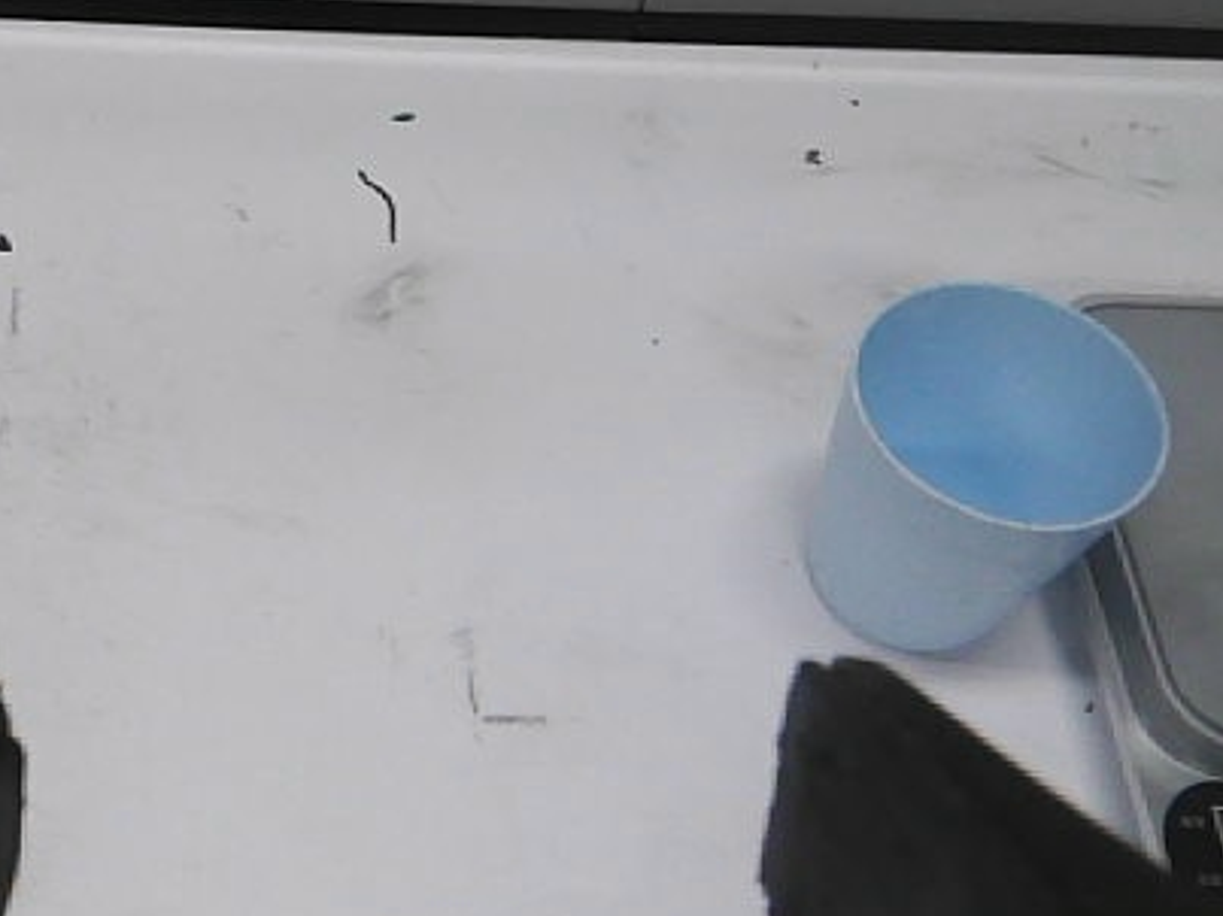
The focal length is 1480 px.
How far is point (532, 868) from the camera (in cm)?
37.0
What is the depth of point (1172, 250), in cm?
51.3
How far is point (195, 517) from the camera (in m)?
0.426
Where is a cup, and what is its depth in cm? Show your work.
Location: (1002, 426)
Opposite edges: (813, 581), (1100, 329)
Apparent span = √((1100 - 813)² + (581 - 329)²) = 382 px
Physical span ≈ 10.0 cm
Distance from the camera = focal length × physical span / apparent span = 1480 × 10.0 / 382 = 38.7 cm
